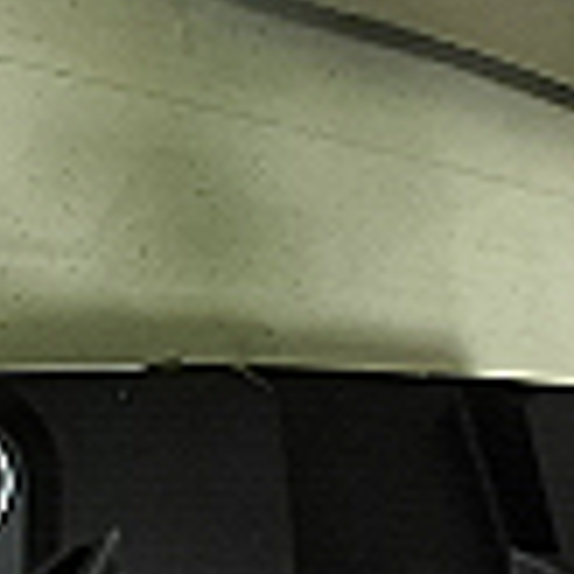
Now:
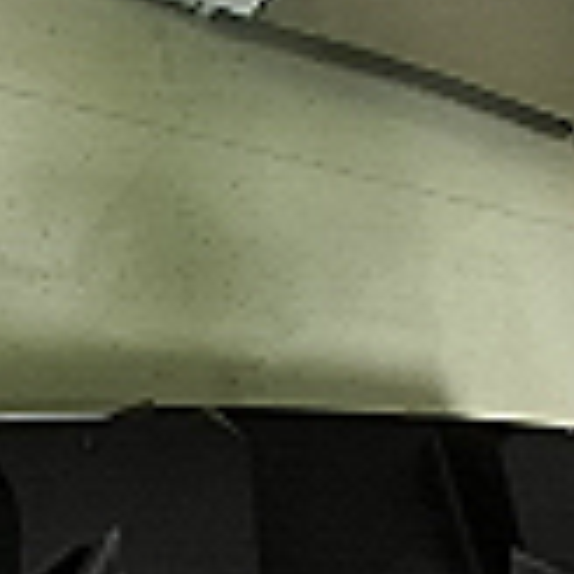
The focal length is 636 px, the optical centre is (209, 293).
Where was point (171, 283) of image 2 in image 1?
[192, 257]
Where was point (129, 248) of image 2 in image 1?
[150, 222]
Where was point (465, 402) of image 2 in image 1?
[486, 369]
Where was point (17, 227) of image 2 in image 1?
[39, 202]
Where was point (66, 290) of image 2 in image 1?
[89, 264]
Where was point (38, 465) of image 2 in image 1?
[74, 417]
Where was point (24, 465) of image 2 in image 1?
[61, 416]
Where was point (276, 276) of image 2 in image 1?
[296, 250]
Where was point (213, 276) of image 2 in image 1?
[233, 250]
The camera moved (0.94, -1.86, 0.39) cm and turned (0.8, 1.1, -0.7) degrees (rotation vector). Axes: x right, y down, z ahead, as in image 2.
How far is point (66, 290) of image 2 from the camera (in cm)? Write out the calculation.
Same point in image 1: (89, 264)
Lens distortion: small
Without the rotation = (89, 264) rotated by (-0.8, -1.1, 0.7) degrees = (77, 271)
Shift in y = 271 - 290 = -19 px
Pixels from centre = 271 - 293 = -22 px
Depth = (focal length * move down - pixels from centre * move ahead) / shift = (636 * (-1.86) - (-22) * 0.39) / (-19) = (-1182.96 - (-8.58)) / (-19) = -1174.38 / (-19) = 61.8 cm
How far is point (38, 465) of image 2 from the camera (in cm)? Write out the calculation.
Same point in image 1: (74, 417)
Lens distortion: small
Without the rotation = (74, 417) rotated by (-0.8, -1.1, 0.7) degrees = (59, 425)
Shift in y = 425 - 465 = -40 px
Pixels from centre = 425 - 293 = 132 px
Depth = (focal length * move down - pixels from centre * move ahead) / shift = (636 * (-1.86) - 132 * 0.39) / (-40) = (-1182.96 - 51.48) / (-40) = -1234.44 / (-40) = 30.9 cm
